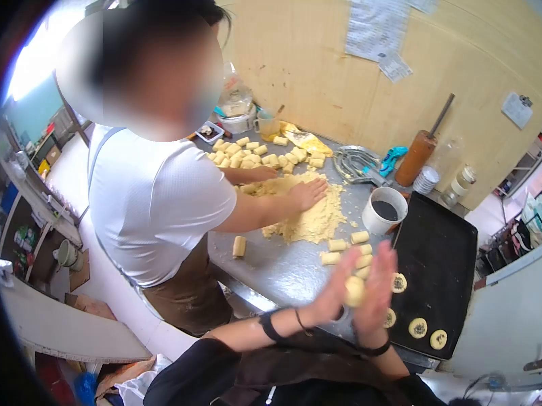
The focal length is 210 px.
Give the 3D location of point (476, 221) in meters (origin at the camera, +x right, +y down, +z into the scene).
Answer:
(2.154, 0.204, 1.407)

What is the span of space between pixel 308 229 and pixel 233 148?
53.8cm

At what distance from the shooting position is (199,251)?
1.665 ft

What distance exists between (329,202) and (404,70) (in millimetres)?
593

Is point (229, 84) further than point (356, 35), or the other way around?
point (229, 84)

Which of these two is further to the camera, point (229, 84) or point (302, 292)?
point (229, 84)

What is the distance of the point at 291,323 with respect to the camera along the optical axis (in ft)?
1.097

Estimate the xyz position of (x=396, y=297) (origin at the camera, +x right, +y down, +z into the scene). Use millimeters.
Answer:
(385, 305, 524)

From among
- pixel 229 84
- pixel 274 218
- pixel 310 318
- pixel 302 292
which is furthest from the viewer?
pixel 229 84

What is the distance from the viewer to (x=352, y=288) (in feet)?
0.991

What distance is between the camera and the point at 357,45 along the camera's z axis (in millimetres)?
562

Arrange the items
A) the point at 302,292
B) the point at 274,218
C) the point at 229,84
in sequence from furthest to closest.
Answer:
the point at 229,84 > the point at 302,292 > the point at 274,218

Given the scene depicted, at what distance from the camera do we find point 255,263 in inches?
27.61

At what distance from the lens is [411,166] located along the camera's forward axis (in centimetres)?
73.1

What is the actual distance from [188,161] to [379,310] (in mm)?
327

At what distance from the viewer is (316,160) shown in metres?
0.897

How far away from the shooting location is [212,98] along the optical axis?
45.4cm

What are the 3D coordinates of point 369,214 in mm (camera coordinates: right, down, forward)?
(353, 41, 692)

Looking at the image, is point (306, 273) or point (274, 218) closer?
point (274, 218)

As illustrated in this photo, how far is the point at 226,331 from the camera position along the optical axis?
0.358 metres

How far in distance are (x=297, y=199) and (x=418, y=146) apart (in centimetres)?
53.5

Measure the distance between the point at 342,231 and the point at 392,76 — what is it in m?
0.633

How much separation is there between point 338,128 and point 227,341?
96.5cm
